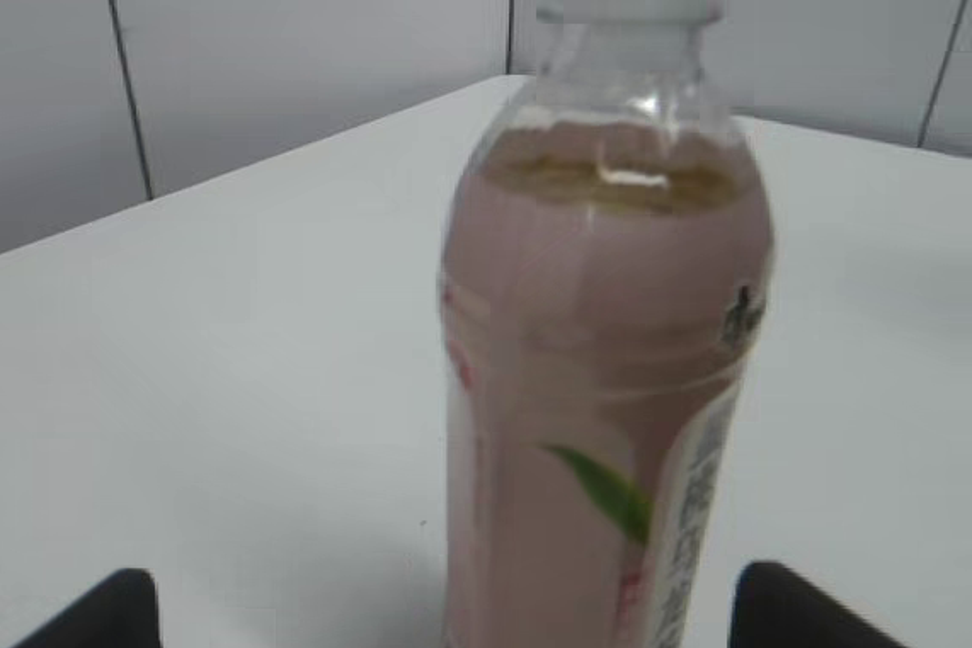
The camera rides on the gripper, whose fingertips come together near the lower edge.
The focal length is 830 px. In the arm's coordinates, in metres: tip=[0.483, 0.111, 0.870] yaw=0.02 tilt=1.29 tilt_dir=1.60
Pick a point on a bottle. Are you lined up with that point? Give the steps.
Bottle: at (605, 424)
Going straight down, the gripper lands: below the picture
Error right in the picture ≈ 0.028 m
Error up in the picture ≈ 0.037 m
Picture right, in the arm's axes = (cos(yaw), sin(yaw)) = (cos(0.02), sin(0.02)) = (1.000, 0.020)
Picture up, in the arm's axes = (-sin(yaw), cos(yaw)) = (-0.020, 1.000)
Move = error right × picture right + error up × picture up = 0.028 × (1.000, 0.020) + 0.037 × (-0.020, 1.000) = (0.027, 0.038) m
Target = tip + move = (0.483, 0.111) + (0.027, 0.038) = (0.510, 0.149) m
Distance to move = √(0.027² + 0.038²) = 0.047 m
Lined up (within 0.02 m)? 0.047 ≥ 0.02, so no
